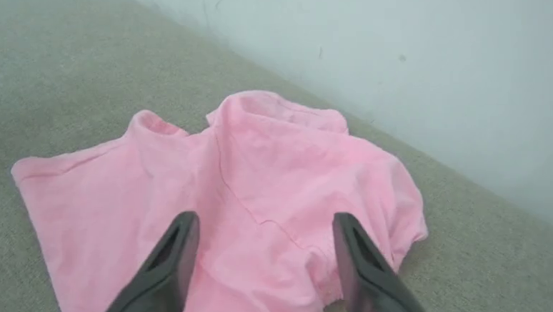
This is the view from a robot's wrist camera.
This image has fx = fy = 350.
Prompt: When you look at this photo, can you tell me which of the two, point (119, 81) or point (73, 299), is positioned farther away from the camera that took it?
Response: Farther: point (119, 81)

Prompt: Point (393, 11) — depth?
Response: 0.441 metres from the camera.

Prompt: point (102, 147) or point (107, 110) nearer to camera
Response: The nearer one is point (102, 147).

Prompt: Let me know the depth of point (191, 65).
Response: Looks like 0.475 metres.

Prompt: I want to know how far point (119, 81) is from point (107, 110).
Response: ~0.059 metres

Prompt: how far point (73, 299) from point (102, 147)
Response: approx 0.143 metres

